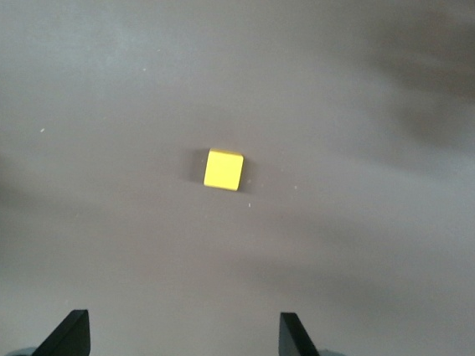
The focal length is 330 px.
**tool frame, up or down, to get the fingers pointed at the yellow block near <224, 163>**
up

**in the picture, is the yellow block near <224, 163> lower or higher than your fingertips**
higher

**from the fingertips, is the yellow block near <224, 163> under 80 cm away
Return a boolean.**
true

